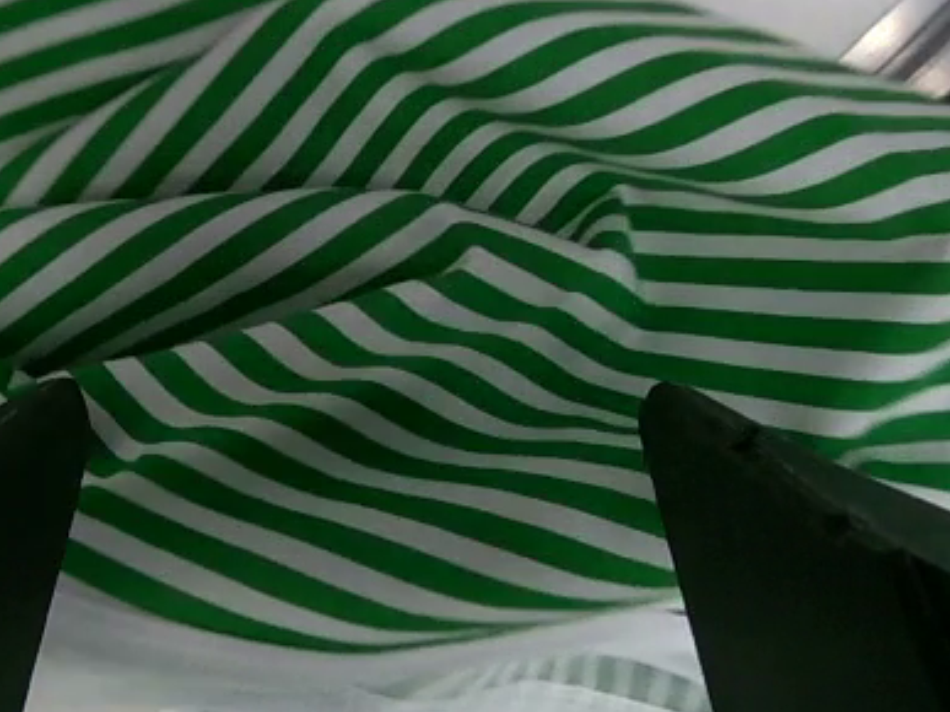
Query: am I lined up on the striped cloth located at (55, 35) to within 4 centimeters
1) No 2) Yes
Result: 1
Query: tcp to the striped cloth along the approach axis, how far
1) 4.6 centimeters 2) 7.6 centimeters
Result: 2
